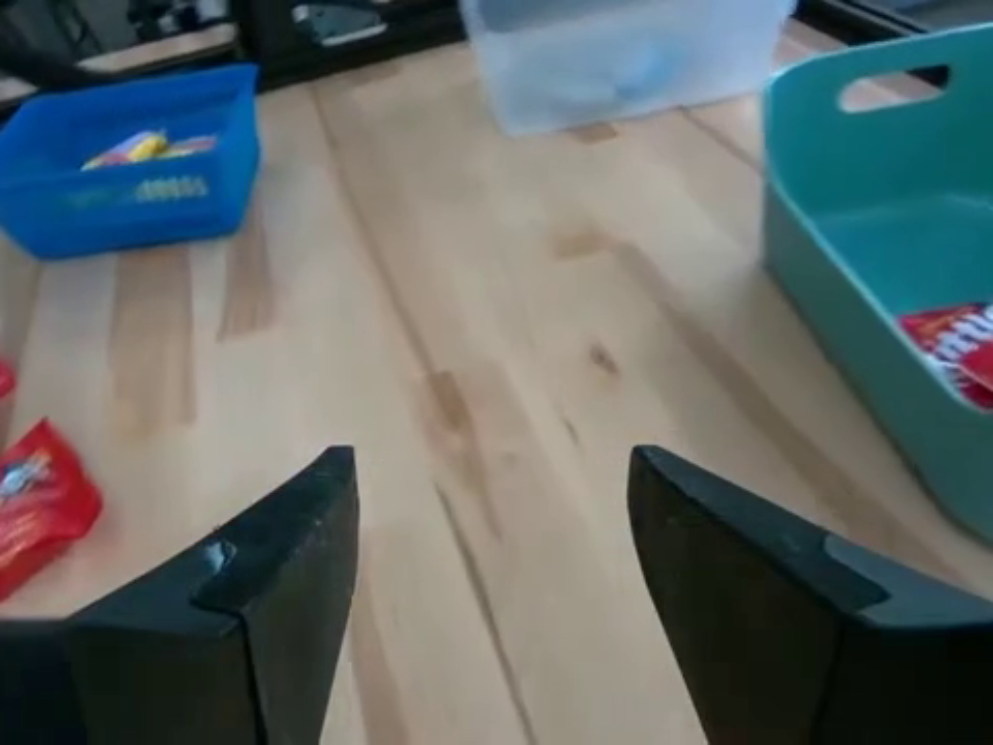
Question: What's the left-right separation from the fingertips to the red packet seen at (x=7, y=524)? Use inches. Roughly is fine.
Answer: Left by 7 inches.

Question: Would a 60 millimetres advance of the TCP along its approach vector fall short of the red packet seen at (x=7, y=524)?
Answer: Yes.

